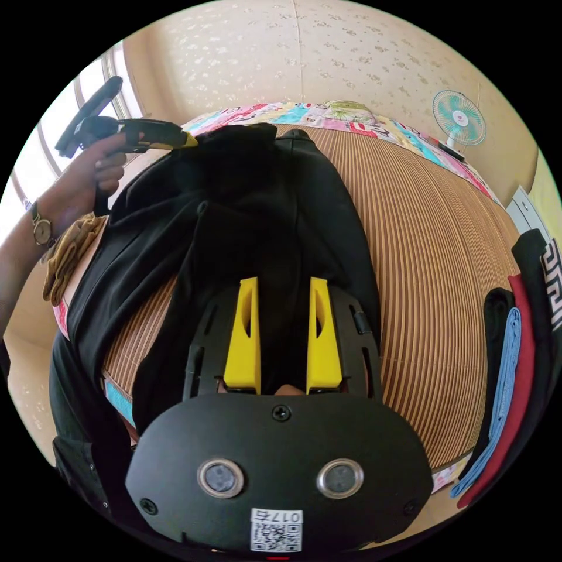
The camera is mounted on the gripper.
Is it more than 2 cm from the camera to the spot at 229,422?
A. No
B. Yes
B

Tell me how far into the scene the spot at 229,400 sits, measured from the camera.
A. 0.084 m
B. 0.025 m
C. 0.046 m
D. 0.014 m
C

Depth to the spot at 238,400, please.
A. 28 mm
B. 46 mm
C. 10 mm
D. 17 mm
B

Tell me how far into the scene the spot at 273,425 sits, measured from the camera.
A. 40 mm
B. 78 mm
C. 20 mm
A

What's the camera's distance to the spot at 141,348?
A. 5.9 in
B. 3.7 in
A

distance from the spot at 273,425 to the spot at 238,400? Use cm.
1.4 cm

